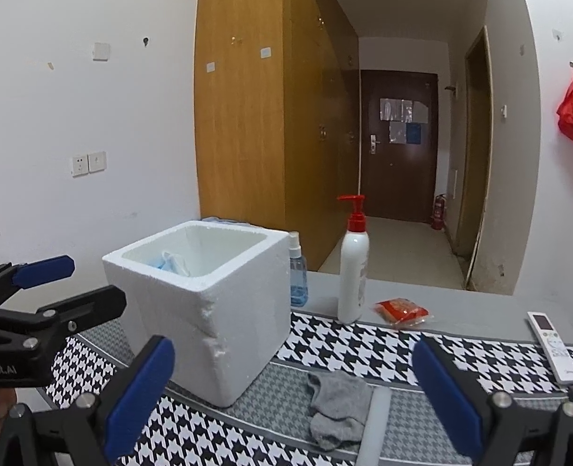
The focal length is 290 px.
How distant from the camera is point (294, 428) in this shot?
0.256 meters

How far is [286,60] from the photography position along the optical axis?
1.355 metres

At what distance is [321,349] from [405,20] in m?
3.587

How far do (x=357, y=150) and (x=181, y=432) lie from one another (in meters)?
3.752

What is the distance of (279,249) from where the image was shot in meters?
0.347

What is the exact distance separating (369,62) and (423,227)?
7.604 feet

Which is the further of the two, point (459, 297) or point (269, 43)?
point (269, 43)

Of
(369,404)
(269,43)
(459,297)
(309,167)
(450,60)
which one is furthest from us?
(450,60)

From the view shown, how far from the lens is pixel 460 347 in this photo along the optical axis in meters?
0.351

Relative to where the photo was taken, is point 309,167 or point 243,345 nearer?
point 243,345

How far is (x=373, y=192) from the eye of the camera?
3.781m

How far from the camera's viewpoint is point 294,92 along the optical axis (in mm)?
1498

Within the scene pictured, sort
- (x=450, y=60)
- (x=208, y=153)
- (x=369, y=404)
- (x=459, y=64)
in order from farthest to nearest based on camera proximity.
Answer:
(x=450, y=60) → (x=459, y=64) → (x=208, y=153) → (x=369, y=404)

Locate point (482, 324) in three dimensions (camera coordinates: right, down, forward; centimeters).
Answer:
(34.1, 15.1, 39.7)

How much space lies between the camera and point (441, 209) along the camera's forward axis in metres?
3.293

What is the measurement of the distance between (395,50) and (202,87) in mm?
2934

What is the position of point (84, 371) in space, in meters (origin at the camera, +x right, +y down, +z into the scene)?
(-0.301, 0.196, 0.311)

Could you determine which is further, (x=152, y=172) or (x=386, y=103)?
(x=386, y=103)

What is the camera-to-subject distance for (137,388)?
7.3 centimetres

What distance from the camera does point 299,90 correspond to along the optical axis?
156.6cm

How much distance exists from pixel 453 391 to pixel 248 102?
5.275 feet

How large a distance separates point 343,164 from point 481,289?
1.810 m

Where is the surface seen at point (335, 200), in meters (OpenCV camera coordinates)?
(0.451, -0.307, 2.652)
